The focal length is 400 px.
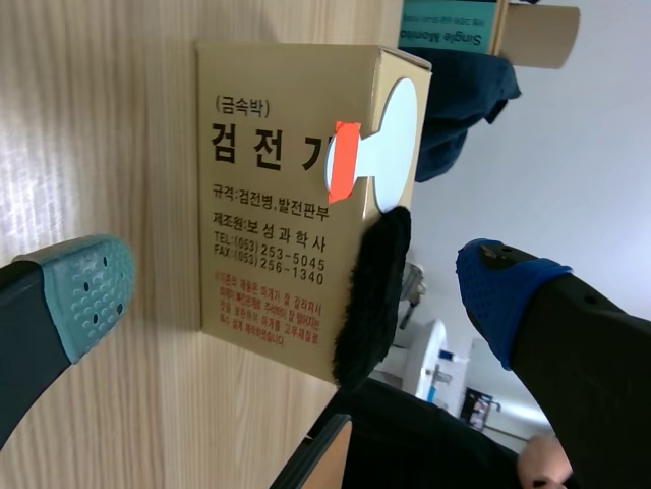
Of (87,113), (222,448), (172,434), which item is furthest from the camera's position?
(222,448)

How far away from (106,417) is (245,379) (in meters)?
0.133

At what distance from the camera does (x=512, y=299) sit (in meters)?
0.092

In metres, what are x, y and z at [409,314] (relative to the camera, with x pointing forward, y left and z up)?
(2.465, -0.479, -0.445)

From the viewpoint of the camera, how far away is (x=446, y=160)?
0.677 metres

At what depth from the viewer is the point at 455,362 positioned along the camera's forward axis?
7.909ft

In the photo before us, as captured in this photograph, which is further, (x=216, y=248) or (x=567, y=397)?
(x=216, y=248)

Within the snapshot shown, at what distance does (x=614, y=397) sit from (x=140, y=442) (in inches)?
9.56

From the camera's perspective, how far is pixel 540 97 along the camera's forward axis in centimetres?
105.6

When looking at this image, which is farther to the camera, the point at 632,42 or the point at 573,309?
the point at 632,42

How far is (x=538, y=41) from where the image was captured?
541 mm

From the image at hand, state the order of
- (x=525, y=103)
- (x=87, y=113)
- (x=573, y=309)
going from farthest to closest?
(x=525, y=103) → (x=87, y=113) → (x=573, y=309)

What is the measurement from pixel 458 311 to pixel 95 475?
2.417m

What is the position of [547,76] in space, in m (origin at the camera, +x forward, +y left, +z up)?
(0.997, -0.547, 0.419)

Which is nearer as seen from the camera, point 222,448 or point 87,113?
point 87,113

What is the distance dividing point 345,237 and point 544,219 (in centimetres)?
152.5

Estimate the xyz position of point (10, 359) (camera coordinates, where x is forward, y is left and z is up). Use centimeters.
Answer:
(7.4, 6.1, -2.2)

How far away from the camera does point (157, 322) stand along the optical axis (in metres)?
0.220

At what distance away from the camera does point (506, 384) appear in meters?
2.479

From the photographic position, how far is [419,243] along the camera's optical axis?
199.1 cm

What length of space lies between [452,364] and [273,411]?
2252 mm

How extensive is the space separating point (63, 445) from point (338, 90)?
0.675 feet

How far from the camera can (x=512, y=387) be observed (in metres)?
2.478
